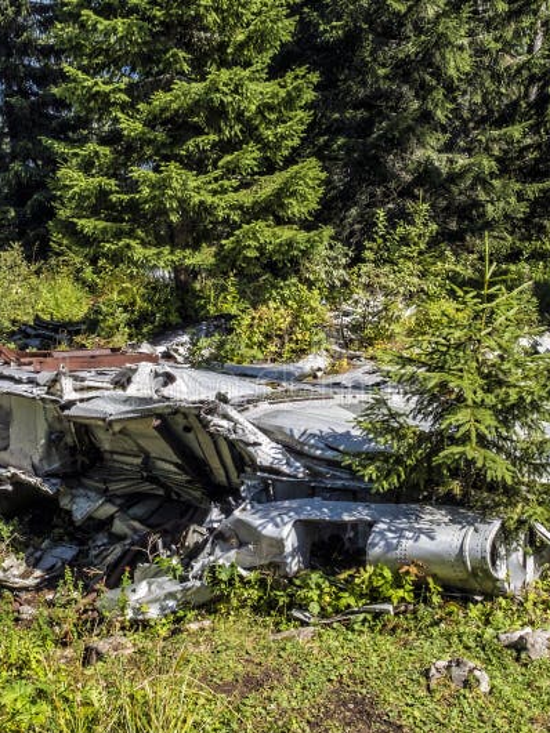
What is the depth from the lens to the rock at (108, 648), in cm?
392.0
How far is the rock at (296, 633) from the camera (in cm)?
388.1
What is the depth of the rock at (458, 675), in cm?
331.8
